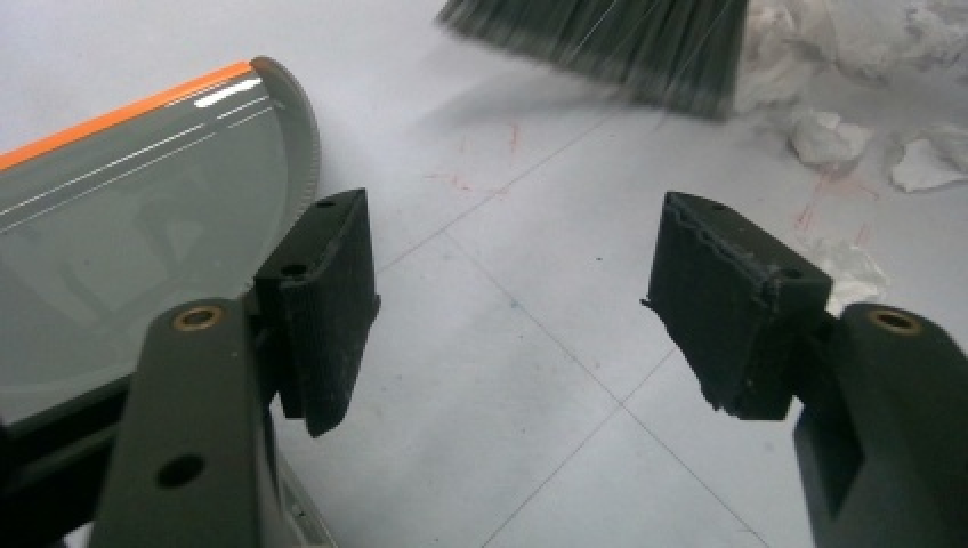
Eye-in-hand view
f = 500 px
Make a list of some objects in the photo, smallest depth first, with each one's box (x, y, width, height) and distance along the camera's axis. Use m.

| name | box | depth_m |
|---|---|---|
| crumpled white paper | [806, 240, 82, 75] | 0.192 |
| gray dustpan | [0, 57, 320, 368] | 0.194 |
| black broom | [438, 0, 309, 119] | 0.220 |
| crumpled white paper | [790, 110, 82, 57] | 0.221 |
| crumpled white paper | [890, 123, 78, 69] | 0.227 |
| crumpled white paper | [733, 0, 103, 112] | 0.270 |

